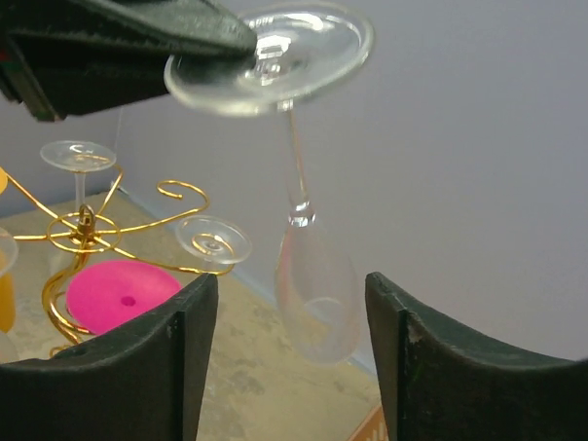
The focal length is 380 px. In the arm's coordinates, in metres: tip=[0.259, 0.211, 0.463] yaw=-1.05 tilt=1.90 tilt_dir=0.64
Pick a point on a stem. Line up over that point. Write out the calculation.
Stem: pixel (79, 175)
Going straight down, the gripper lands: below the picture
Offset right in the picture ≈ -0.185 m
Offset up in the picture ≈ 0.244 m
Picture right, in the arm's axes = (cos(yaw), sin(yaw)) = (cos(-1.05), sin(-1.05)) = (0.498, -0.867)
Picture up, in the arm's axes = (-sin(yaw), cos(yaw)) = (0.867, 0.498)
Move = offset right × picture right + offset up × picture up = -0.185 × (0.498, -0.867) + 0.244 × (0.867, 0.498) = (0.119, 0.282) m
Target = tip + move = (0.259, 0.211) + (0.119, 0.282) = (0.378, 0.493) m
Length of the move = √(0.119² + 0.282²) = 0.306 m
Already lined up (within 0.02 m)? 0.306 ≥ 0.02, so no
